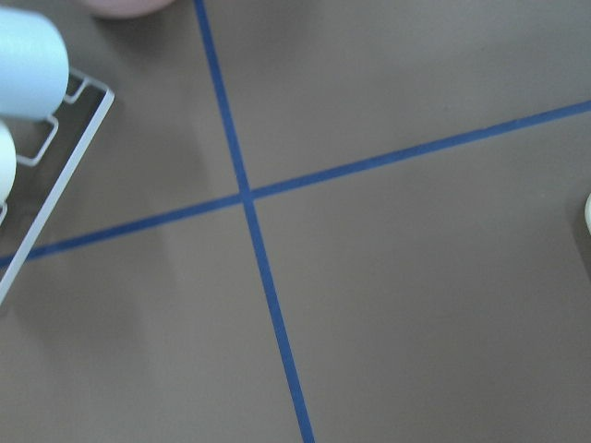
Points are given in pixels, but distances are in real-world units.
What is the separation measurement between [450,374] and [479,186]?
0.173 m

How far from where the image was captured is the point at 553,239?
0.396m

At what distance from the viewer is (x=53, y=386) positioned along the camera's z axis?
37.8 cm

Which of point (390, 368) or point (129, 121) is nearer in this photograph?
point (390, 368)

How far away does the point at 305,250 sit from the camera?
394 millimetres

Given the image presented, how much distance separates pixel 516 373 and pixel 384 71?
0.303 meters

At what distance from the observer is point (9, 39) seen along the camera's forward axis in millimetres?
283

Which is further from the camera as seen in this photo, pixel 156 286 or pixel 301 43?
pixel 301 43

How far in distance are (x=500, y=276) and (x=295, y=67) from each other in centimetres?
27.5

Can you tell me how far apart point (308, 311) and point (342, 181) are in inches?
4.88

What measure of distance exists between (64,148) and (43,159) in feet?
0.070

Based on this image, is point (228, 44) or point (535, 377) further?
point (228, 44)

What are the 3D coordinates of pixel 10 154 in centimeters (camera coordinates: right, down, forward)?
(-20.5, -5.0, 30.8)

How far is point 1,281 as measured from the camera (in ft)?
1.250

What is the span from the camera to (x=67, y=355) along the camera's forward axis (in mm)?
381

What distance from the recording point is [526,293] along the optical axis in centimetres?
39.0

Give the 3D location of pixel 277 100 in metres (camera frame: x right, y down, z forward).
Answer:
(-0.018, -0.119, 0.411)

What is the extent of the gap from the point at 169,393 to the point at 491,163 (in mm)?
361

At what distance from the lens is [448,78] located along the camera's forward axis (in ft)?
1.361

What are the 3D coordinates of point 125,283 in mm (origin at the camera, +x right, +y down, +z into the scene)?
(-155, 54, 389)

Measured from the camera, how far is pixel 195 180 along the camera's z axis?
15.81 inches
